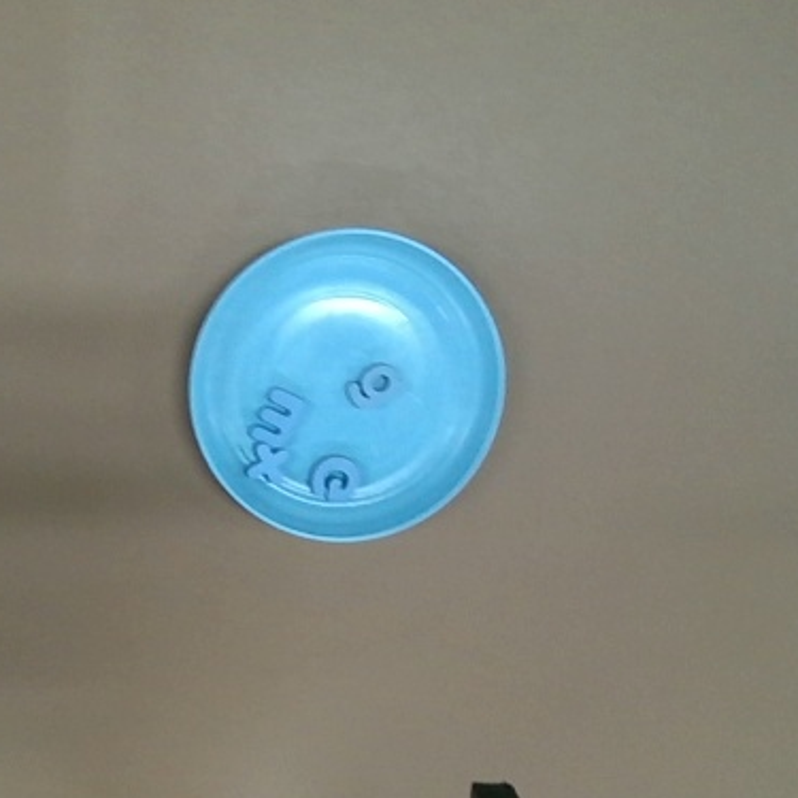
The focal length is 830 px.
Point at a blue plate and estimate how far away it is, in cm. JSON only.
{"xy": [350, 356], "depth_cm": 52.2}
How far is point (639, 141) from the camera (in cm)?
49.5
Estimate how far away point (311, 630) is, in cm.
58.7
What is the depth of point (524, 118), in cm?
48.7
